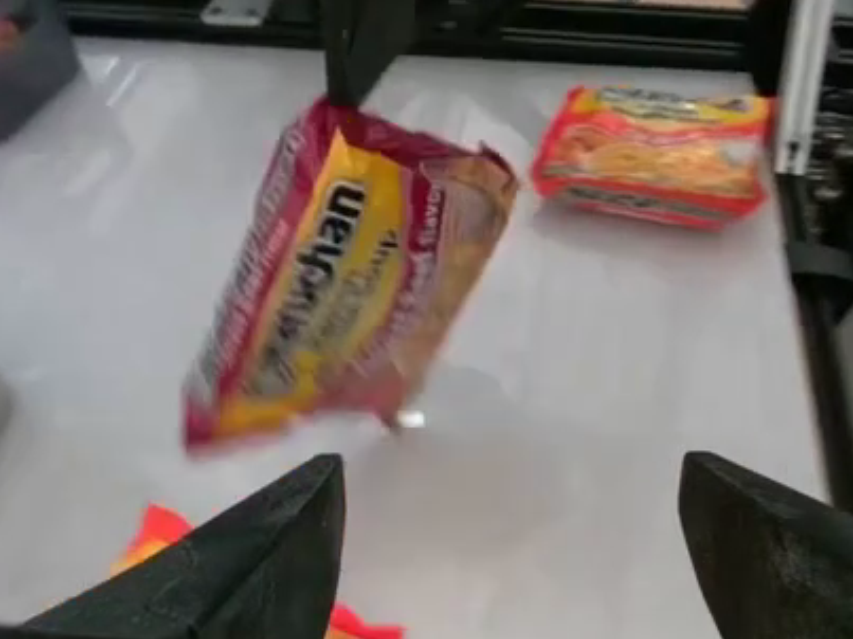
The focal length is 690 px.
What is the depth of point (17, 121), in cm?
50.3
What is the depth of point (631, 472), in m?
0.322
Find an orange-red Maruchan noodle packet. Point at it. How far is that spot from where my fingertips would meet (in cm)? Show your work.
Where the fingertips would meet: at (517, 494), depth ≈ 11.0 cm
Orange-red Maruchan noodle packet: at (648, 155), depth ≈ 40.8 cm
Ahead = object depth - fingertip depth = 40.8 - 11.0 = 29.8 cm
Right of the fingertips ≈ 10.6 cm
Down from the fingertips ≈ -14.9 cm
Distance = √(ahead² + right² + down²) = √(29.8² + 10.6² + (-14.9)²) = 35.0 cm
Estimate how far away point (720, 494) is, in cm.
9.3
